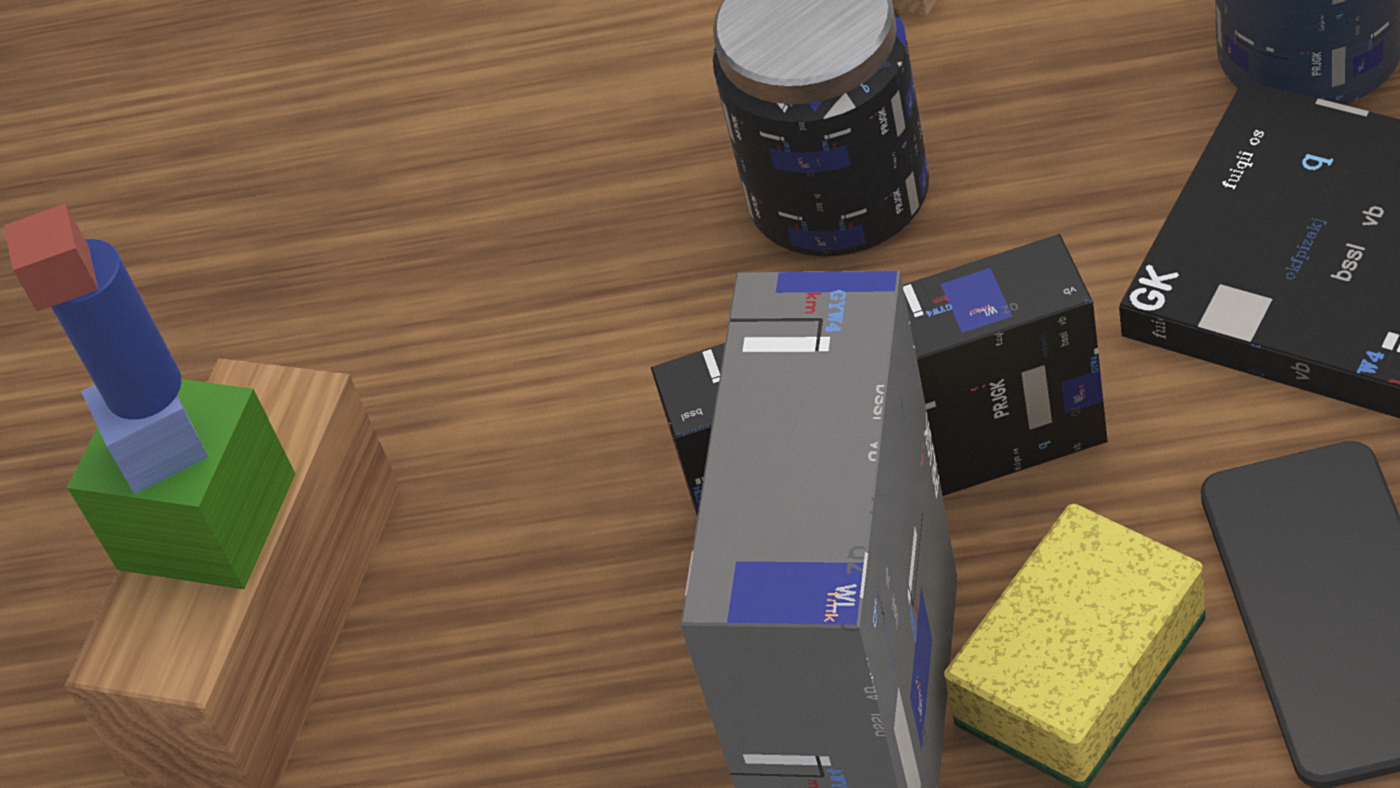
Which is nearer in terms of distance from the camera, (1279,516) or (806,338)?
(806,338)

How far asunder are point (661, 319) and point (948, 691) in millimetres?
250

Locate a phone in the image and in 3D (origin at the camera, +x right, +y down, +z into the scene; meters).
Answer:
[1319,602], at (0.237, 0.080, 1.057)

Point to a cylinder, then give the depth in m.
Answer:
[120,340], 0.974 m

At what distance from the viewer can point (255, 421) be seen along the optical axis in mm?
1052

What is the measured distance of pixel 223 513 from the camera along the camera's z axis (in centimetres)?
103.6

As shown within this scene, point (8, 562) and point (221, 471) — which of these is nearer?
point (221, 471)

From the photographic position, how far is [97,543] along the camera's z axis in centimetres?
119.3

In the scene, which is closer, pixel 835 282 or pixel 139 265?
pixel 835 282

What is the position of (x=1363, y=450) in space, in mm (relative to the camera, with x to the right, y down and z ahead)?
(263, 22, 1096)

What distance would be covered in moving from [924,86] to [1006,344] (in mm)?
240

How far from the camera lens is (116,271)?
0.959 m

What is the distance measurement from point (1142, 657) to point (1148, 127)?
30.0 centimetres

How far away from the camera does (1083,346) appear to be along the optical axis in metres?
1.078

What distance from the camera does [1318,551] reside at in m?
1.071

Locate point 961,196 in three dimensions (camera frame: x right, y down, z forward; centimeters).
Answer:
(11.6, -8.8, 122.6)

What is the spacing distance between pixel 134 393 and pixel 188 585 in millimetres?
103

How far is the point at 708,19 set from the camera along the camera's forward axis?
1323 mm

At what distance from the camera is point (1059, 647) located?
1031mm
